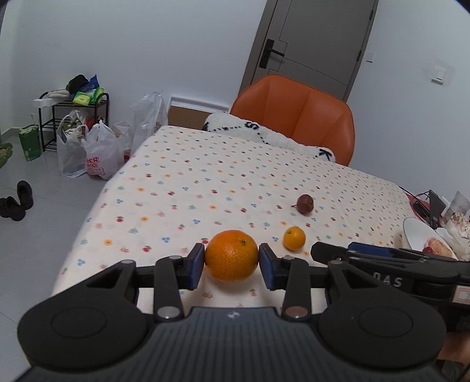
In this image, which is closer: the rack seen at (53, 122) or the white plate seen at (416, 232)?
The white plate sits closer.

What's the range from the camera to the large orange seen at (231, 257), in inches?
About 5.5 in.

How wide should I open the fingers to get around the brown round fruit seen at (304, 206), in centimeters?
That'd be about 2.5 cm.

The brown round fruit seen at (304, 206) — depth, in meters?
It's about 0.279 m away.

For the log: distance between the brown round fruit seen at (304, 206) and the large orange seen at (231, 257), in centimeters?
That's roughly 17.2 cm.

